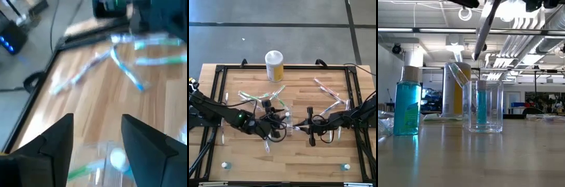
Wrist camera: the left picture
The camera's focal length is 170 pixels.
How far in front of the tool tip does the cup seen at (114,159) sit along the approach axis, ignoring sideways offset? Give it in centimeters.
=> 9.7 cm
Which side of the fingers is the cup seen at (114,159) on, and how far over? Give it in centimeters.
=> right by 3.6 cm
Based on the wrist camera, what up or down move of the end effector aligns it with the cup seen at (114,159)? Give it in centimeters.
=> down by 11.3 cm
